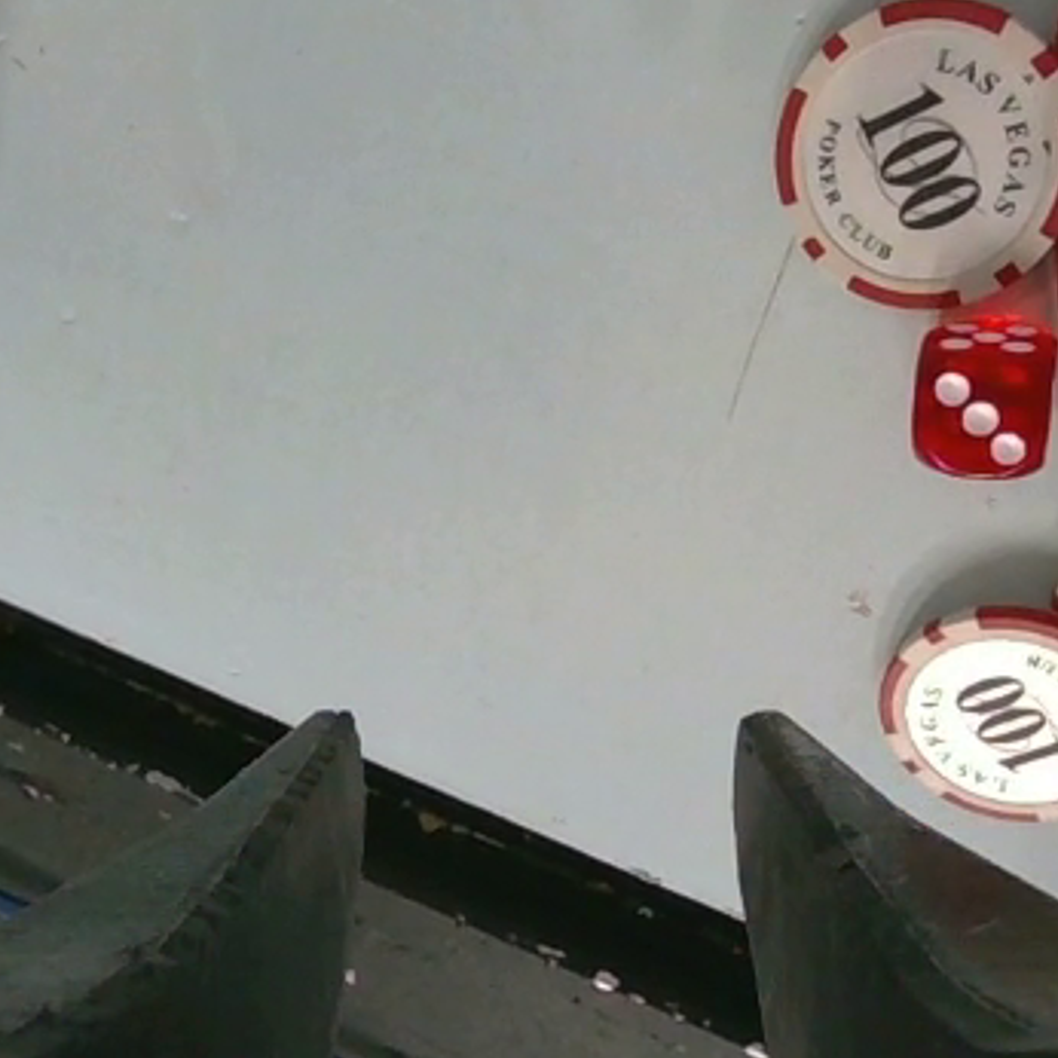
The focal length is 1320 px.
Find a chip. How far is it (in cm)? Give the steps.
Location: (931, 157)
Endpoints: (840, 277), (1025, 30)
Size in pixels = sqrt((1025 - 840)^2 + (277 - 30)^2) = 309 px
True size ≈ 3.8 cm
Depth = focal length * true size / size in pixels = 1320 * 3.8 / 309 = 16.2 cm
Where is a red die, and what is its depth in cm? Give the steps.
Location: (983, 365)
Endpoints: (975, 479), (993, 314)
Size in pixels = sqrt((993 - 975)^2 + (479 - 314)^2) = 166 px
True size ≈ 2.3 cm
Depth = focal length * true size / size in pixels = 1320 * 2.3 / 166 = 18.3 cm
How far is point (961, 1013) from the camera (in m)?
0.068
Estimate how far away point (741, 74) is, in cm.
18.0
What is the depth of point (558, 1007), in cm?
27.0
